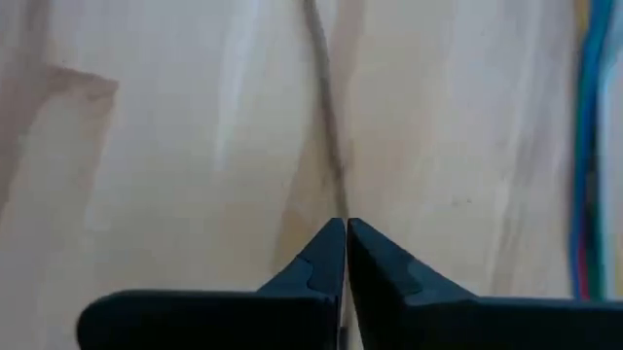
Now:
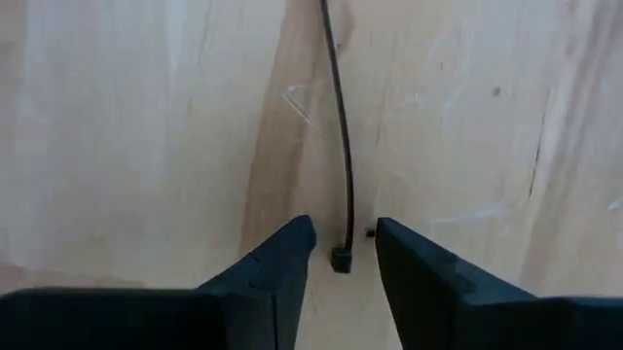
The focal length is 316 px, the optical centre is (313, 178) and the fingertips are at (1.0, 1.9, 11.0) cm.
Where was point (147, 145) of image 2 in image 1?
[190, 248]
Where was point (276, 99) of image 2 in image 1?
[294, 207]
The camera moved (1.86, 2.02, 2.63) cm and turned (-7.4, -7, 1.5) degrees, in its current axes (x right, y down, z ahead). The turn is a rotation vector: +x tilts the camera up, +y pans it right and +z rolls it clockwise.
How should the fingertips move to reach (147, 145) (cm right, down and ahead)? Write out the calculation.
Match in image 1: (190, 248)
Lens distortion: small
Without the rotation = (190, 248) rotated by (7.4, 7, -1.5) degrees = (236, 207)
Shift in x = 236 − 147 = 89 px
Pixels from centre = 236 − 313 = -77 px
Depth = (focal length × move right − pixels from centre × move ahead) ÷ shift = (316 × 1.86 − (-77) × 2.63) ÷ 89 = (587.76 − (-202.51)) ÷ 89 = 790.27 ÷ 89 = 8.9 cm
Right of the camera = (x − centre x) × depth ÷ focal length = (147 − 313) × 8.9 ÷ 316 = -4.7 cm
Down from the camera = (y − centre y) × depth ÷ focal length = (145 − 178) × 8.9 ÷ 316 = -0.9 cm
From the fingertips = (right, down, depth) − fingertips = (-4.7, -0.9, 8.9) − (1.0, 1.9, 11.0) = (-5.7, -2.8, -2.1) cm
Between the fingers? no
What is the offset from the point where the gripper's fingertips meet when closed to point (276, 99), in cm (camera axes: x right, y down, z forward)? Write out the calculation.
Match in image 1: (294, 207)
Lens distortion: small
Without the rotation = (294, 207) rotated by (7.4, 7, -1.5) degrees = (333, 166)
Shift in y = 166 − 99 = 67 px
Pixels from centre = 166 − 178 = -12 px
Depth = (focal length × move down − pixels from centre × move ahead) ÷ shift = (316 × 2.02 − (-12) × 2.63) ÷ 67 = (638.32 − (-31.56)) ÷ 67 = 669.88 ÷ 67 = 10.0 cm
Right of the camera = (x − centre x) × depth ÷ focal length = (276 − 313) × 10.0 ÷ 316 = -1.2 cm
Down from the camera = (y − centre y) × depth ÷ focal length = (99 − 178) × 10.0 ÷ 316 = -2.5 cm
From the fingertips = (right, down, depth) − fingertips = (-1.2, -2.5, 10.0) − (1.0, 1.9, 11.0) = (-2.2, -4.4, -1.0) cm
Between the fingers? no
